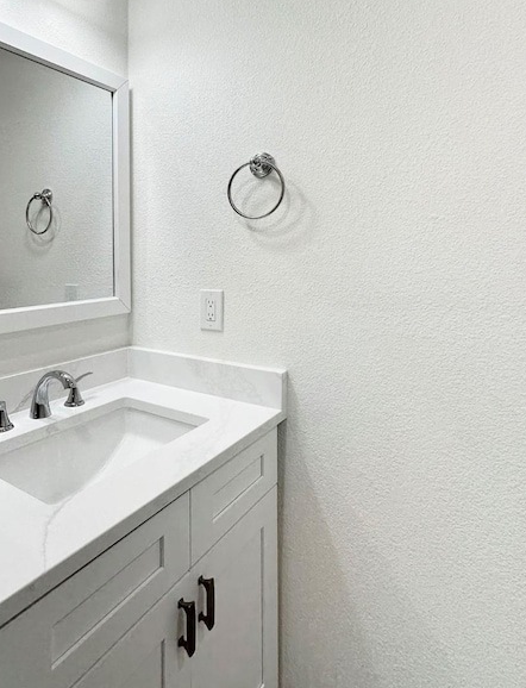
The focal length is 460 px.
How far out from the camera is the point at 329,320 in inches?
46.8

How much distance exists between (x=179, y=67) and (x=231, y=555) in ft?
4.40

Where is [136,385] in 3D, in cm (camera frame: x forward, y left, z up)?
(143, 40, -13)

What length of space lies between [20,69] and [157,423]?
3.30 ft

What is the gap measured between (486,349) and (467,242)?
23cm

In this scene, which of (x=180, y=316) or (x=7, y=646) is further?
(x=180, y=316)

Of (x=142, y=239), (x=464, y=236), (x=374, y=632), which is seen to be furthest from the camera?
(x=142, y=239)

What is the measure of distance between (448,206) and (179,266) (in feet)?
2.48

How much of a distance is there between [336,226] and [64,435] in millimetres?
860

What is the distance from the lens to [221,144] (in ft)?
4.16

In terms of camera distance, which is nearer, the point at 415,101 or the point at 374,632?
the point at 415,101

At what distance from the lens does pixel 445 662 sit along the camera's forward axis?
1143 mm

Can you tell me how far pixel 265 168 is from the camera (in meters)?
1.19

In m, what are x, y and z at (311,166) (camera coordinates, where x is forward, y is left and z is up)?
(1.16, -0.12, 0.46)

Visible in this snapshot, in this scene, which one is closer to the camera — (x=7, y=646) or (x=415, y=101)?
(x=7, y=646)

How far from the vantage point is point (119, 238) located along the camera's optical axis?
4.66 ft

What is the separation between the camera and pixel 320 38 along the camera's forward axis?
43.6 inches

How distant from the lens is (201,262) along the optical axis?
4.41ft

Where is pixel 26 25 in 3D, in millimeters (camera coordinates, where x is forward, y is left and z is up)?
(1082, 616, 832)

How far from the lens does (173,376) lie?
1.42 meters

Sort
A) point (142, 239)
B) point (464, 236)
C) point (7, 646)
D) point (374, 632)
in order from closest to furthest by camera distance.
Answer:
point (7, 646) → point (464, 236) → point (374, 632) → point (142, 239)

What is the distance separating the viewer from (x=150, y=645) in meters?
0.82

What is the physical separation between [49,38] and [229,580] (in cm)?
146
